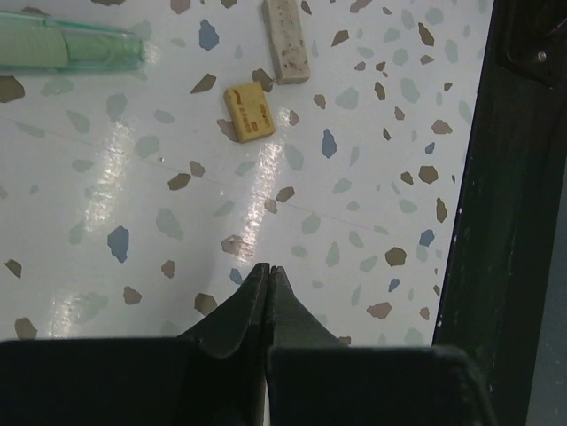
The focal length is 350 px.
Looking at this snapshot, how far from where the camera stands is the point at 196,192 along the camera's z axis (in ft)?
0.678

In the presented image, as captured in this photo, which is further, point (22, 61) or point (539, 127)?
point (539, 127)

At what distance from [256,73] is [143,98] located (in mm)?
72

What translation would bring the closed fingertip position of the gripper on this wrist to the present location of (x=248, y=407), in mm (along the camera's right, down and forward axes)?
(1, 9, -88)

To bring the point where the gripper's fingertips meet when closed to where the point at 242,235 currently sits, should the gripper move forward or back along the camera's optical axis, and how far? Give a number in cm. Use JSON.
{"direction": "forward", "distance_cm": 6.8}

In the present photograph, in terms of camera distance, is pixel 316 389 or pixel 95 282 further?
pixel 95 282

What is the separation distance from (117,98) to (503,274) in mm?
317

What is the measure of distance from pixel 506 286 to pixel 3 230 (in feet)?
1.158

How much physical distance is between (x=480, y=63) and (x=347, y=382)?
341 millimetres

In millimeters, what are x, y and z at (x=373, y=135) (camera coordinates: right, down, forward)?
(62, -59, 253)

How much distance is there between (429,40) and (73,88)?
0.256m

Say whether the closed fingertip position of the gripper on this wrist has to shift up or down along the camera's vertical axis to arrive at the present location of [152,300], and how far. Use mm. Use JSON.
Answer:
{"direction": "down", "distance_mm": 24}

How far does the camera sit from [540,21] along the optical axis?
304 mm

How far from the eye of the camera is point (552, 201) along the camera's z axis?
0.314 metres

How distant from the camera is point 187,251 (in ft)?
0.669

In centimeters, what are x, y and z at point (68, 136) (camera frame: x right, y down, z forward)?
(-11.8, -4.3, 18.3)

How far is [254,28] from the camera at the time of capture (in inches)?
8.76

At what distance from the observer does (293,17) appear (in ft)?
0.727

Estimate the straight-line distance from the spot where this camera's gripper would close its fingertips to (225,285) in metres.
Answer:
0.073

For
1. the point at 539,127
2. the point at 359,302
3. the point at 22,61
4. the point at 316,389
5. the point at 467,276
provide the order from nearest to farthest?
the point at 316,389, the point at 22,61, the point at 359,302, the point at 467,276, the point at 539,127

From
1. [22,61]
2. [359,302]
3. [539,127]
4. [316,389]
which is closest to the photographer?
[316,389]

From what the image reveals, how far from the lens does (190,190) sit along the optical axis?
206 millimetres

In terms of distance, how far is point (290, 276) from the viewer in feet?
0.743

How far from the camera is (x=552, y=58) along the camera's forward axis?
1.014 feet

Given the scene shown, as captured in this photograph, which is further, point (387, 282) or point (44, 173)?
point (387, 282)

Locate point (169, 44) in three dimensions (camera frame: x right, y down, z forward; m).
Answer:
(-0.071, -0.101, 0.203)

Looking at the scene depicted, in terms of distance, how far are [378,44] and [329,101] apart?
0.064m
